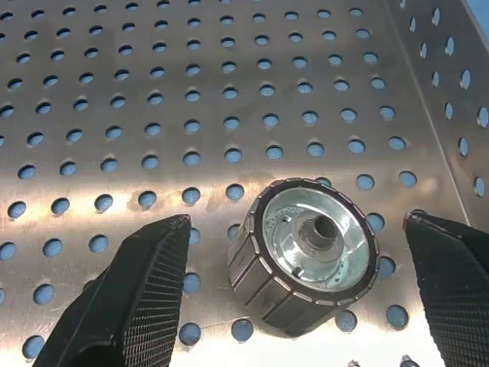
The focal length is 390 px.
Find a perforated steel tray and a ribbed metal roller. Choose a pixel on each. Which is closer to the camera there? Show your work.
Perforated steel tray: at (240, 66), depth ~ 17.7 cm
Ribbed metal roller: at (304, 254), depth ~ 10.0 cm
Depths: 10.0 < 17.7
Answer: ribbed metal roller
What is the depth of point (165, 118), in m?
0.16
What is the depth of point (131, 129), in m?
0.16
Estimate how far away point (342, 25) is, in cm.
18.9
